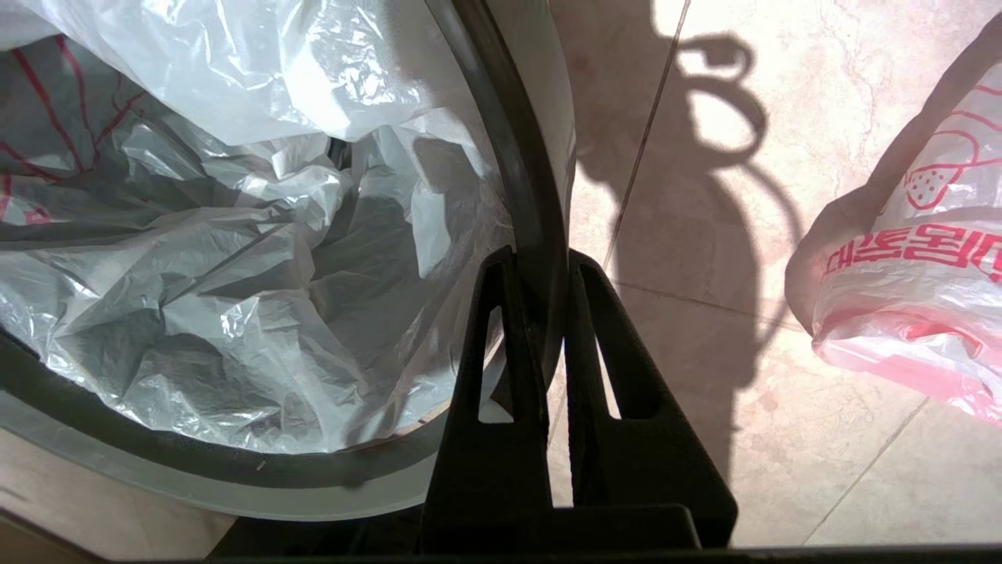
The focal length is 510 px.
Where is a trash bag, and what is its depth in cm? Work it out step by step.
Location: (238, 279)
Opposite edges: (215, 443), (261, 108)
Span in the image = √((261 − 215)² + (443 − 108)²) = 338 px
True span ≈ 12.2 cm
Distance = focal length × true span ÷ span in the image = 510 × 12.2 ÷ 338 = 18.4 cm
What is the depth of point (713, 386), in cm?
46.5
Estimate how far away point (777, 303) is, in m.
0.41
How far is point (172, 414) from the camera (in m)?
0.19
